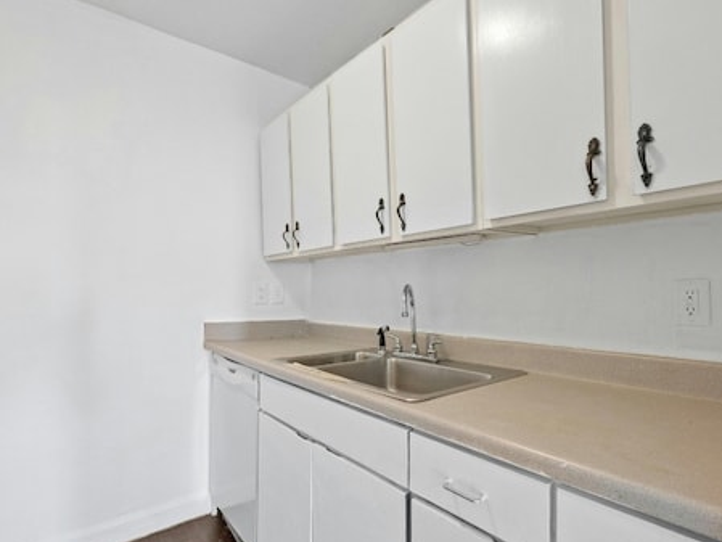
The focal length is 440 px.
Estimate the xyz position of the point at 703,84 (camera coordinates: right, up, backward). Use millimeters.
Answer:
(655, 355, -827)

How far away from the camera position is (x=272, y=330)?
2.57 meters

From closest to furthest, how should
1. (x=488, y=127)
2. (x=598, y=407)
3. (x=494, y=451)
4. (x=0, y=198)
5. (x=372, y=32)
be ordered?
1. (x=494, y=451)
2. (x=598, y=407)
3. (x=488, y=127)
4. (x=0, y=198)
5. (x=372, y=32)

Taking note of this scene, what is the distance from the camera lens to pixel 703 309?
106 centimetres

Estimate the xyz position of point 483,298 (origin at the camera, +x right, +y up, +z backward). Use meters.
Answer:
(0.46, -0.10, -1.64)

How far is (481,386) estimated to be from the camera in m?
1.22

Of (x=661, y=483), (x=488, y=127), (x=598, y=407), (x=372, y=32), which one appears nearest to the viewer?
(x=661, y=483)

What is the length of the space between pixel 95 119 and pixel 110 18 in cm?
49

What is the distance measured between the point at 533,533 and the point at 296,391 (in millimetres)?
884

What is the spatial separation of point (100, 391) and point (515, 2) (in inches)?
86.9

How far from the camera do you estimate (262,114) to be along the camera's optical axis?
2630 millimetres

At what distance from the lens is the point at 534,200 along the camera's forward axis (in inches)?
44.5

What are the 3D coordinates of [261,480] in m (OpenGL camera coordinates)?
(-0.37, -0.79, -1.66)

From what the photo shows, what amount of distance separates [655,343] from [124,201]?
2228 mm

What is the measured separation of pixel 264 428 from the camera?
165 centimetres

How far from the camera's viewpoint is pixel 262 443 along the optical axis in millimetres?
1658

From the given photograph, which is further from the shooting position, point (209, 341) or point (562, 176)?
point (209, 341)

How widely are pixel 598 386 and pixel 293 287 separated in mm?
1863

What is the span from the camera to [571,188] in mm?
1046

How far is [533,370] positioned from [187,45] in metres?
2.29

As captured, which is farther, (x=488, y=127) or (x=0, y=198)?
(x=0, y=198)

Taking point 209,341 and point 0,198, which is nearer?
point 0,198

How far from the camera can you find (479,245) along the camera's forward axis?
5.45ft
